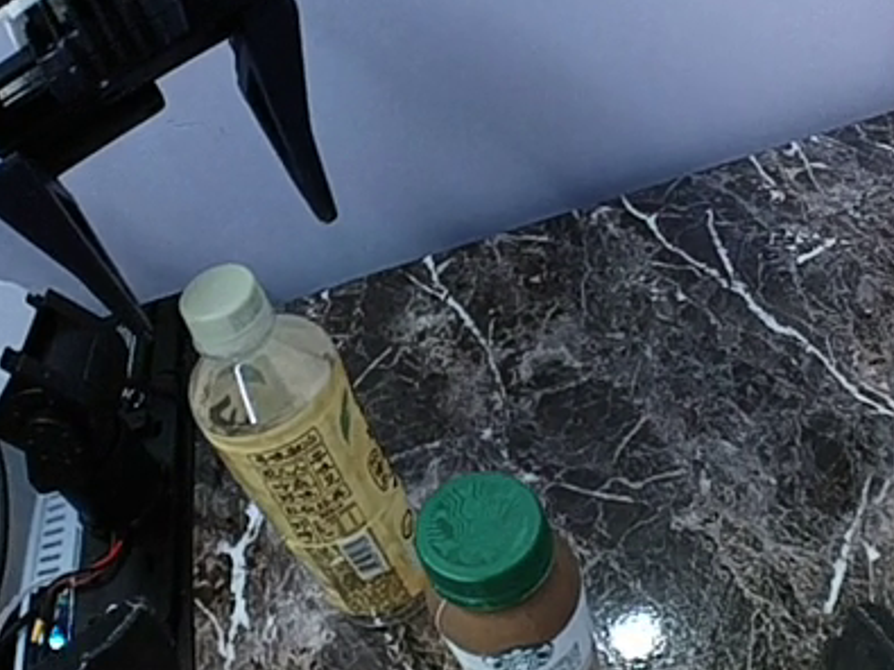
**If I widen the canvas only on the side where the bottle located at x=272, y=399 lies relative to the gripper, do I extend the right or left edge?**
left

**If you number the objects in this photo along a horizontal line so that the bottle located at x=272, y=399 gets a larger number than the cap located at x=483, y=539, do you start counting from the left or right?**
right

